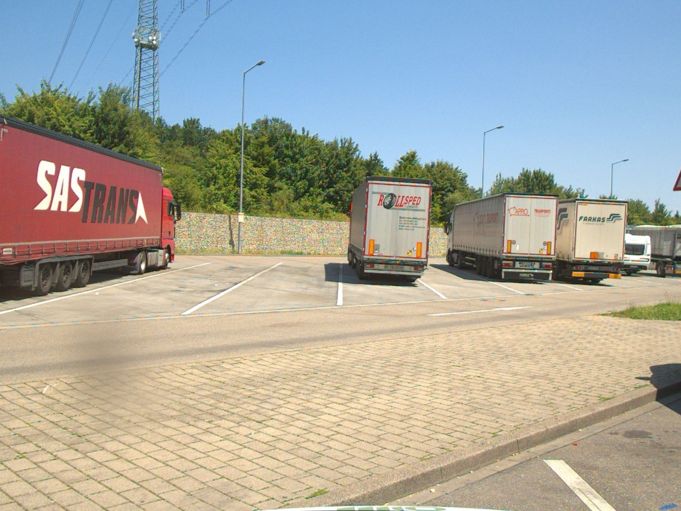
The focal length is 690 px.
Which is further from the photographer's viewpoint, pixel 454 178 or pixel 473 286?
pixel 454 178

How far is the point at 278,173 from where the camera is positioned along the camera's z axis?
5649 cm

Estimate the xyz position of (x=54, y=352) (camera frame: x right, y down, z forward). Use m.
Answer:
(-3.95, 1.28, 9.59)

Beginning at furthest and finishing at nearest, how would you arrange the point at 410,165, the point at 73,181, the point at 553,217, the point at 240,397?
the point at 410,165
the point at 553,217
the point at 73,181
the point at 240,397

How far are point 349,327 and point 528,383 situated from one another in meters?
5.86

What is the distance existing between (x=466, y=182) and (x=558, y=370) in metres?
67.6

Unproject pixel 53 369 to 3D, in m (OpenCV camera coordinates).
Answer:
(-3.37, 1.28, 8.17)

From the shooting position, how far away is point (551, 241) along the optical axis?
3204 centimetres

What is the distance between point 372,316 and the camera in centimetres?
1559

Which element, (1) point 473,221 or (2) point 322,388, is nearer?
(2) point 322,388

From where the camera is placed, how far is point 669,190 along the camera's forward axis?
19297 millimetres

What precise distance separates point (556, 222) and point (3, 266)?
2421 cm

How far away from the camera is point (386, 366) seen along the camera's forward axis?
8195 millimetres

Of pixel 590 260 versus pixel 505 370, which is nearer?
pixel 505 370

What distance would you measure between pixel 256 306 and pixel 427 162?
191ft

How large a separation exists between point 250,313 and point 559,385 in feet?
32.5

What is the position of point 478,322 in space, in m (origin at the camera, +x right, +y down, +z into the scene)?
(2.89, 1.34, 14.35)

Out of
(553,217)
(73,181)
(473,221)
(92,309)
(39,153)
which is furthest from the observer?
(473,221)

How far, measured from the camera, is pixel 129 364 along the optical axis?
8.63 m

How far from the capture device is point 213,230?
47.3m

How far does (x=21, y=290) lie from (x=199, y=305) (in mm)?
4322

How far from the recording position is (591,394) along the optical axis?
7036mm

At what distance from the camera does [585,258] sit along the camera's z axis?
33.0m
